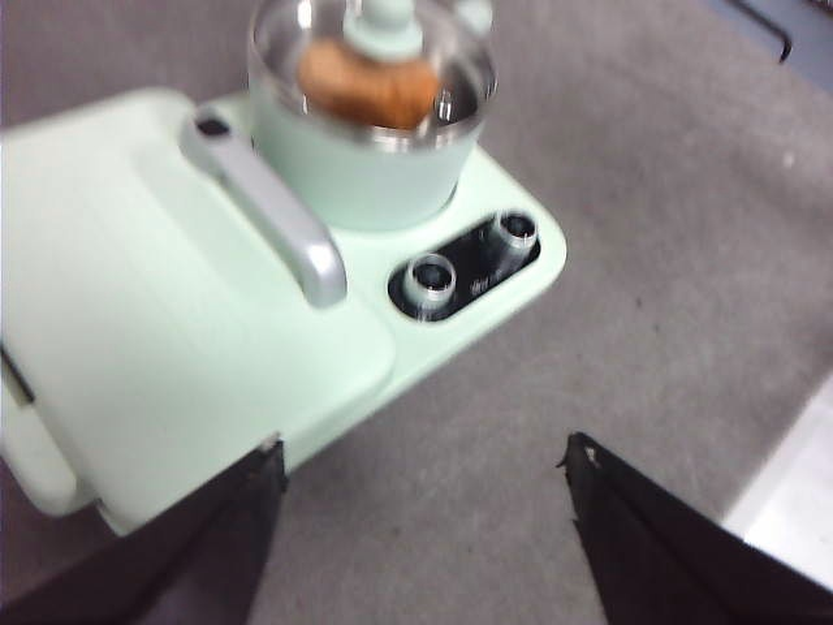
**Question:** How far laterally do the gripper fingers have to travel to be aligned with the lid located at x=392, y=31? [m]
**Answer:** 0.021 m left.

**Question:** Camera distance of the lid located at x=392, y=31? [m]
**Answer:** 0.354 m.

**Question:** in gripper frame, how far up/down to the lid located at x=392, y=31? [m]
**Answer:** 0.104 m up.

